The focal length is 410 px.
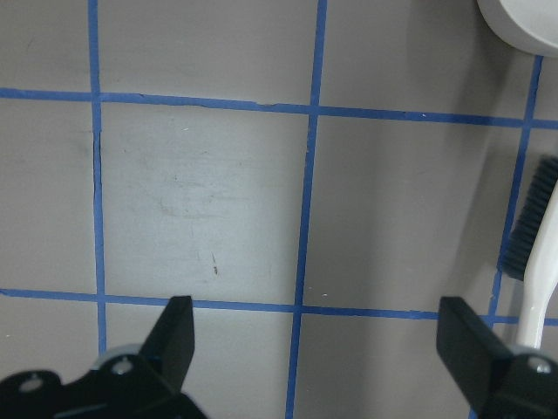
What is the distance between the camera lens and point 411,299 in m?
0.499

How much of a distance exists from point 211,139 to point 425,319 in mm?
338

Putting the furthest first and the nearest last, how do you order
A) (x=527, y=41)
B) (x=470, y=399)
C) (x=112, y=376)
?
(x=527, y=41) → (x=470, y=399) → (x=112, y=376)

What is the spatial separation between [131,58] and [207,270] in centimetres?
25.1

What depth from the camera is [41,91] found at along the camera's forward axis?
0.443 metres

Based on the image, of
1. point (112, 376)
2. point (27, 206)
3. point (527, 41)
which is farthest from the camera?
point (27, 206)

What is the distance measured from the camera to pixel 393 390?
52.4 centimetres

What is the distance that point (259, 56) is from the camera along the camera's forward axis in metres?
0.439

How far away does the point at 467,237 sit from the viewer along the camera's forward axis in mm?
483

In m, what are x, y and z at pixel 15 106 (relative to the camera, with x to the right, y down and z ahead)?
(-0.297, -0.112, 0.446)

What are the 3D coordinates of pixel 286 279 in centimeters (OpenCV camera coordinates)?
(0.0, 8.6, 49.1)

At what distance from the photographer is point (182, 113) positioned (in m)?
0.450

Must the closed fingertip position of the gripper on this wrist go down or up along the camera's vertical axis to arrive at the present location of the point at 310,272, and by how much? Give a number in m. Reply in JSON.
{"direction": "down", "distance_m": 0.039}

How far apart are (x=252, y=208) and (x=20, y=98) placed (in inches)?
11.04

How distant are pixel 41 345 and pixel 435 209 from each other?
0.509 m

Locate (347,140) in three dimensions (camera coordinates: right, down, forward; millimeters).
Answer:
(69, -77, 458)

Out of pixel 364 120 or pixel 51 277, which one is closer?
pixel 364 120

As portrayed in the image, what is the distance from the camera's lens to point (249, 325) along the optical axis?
19.79 inches

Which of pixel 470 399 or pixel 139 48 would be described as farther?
pixel 139 48

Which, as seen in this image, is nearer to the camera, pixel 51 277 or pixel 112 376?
pixel 112 376

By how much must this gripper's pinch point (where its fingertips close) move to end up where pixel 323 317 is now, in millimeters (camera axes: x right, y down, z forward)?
(35, 96, 343)

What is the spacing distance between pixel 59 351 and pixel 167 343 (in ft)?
1.598

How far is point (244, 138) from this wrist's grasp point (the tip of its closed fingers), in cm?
32.4

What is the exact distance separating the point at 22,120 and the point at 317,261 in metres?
0.369

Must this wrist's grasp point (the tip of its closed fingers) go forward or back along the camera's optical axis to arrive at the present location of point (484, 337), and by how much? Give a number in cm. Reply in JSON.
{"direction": "back", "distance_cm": 4.5}

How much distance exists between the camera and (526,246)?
1.509ft

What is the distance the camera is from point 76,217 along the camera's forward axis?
473 millimetres
